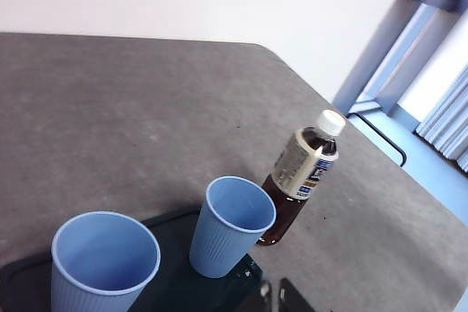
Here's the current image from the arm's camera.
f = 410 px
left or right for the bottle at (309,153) right
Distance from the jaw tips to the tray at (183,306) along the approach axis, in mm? about 280 mm
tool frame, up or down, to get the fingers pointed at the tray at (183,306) down
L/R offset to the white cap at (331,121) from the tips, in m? 0.07 m right
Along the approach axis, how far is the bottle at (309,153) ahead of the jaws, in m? about 0.38 m
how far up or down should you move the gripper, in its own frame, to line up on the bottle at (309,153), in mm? 56 mm down
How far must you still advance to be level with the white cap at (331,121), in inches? about 15 in
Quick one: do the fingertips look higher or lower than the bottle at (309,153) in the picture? lower
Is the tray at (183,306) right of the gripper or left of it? left
